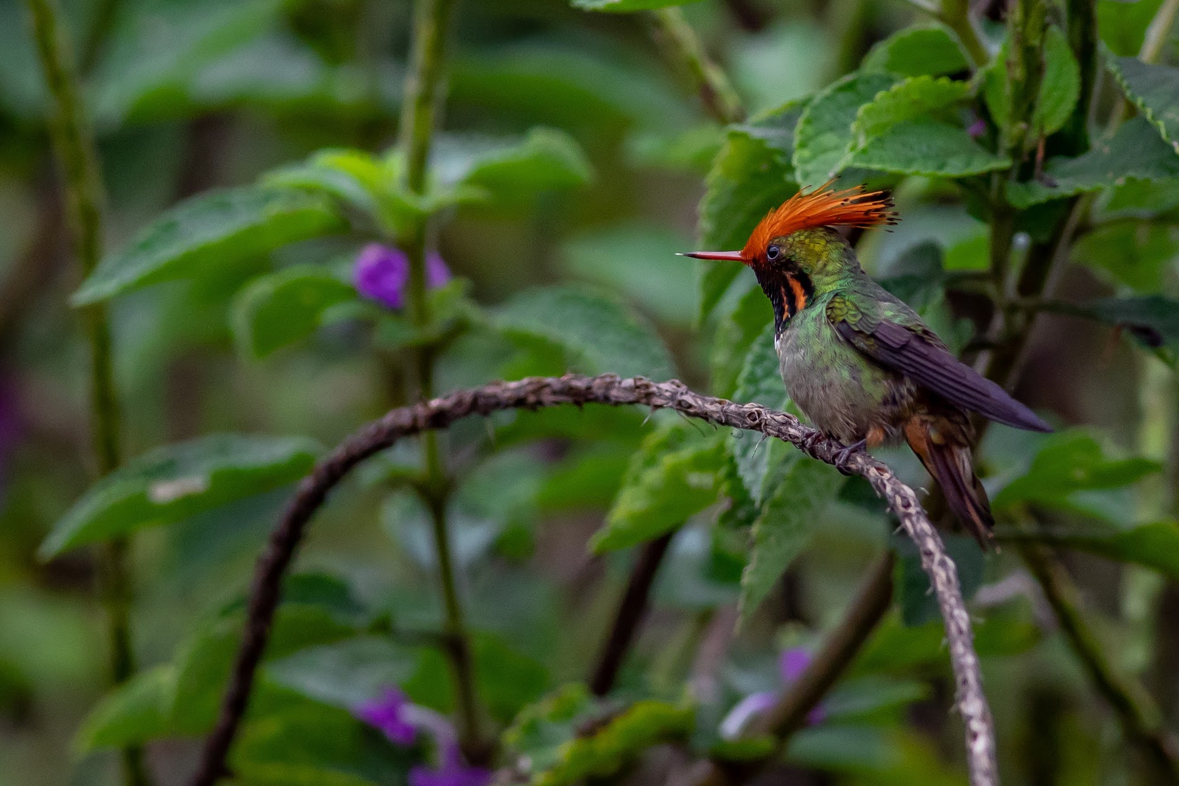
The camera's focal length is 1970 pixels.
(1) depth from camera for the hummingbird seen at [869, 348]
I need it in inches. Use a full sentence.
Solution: Measured from the camera, the hummingbird seen at [869, 348] is 11.3 inches away.
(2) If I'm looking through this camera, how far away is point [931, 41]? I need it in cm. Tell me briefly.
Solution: Point [931, 41] appears at a camera distance of 30.1 centimetres.
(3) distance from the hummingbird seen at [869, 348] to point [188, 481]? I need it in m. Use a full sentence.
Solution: Point [188, 481] lies at a distance from the hummingbird seen at [869, 348] of about 0.134 metres.
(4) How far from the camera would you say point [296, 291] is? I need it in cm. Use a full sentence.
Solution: Seen from the camera, point [296, 291] lies at a depth of 35.7 centimetres.
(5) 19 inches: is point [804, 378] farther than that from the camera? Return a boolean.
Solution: False
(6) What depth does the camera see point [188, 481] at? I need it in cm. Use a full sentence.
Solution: Relative to the camera, point [188, 481] sits at a depth of 35.1 centimetres.
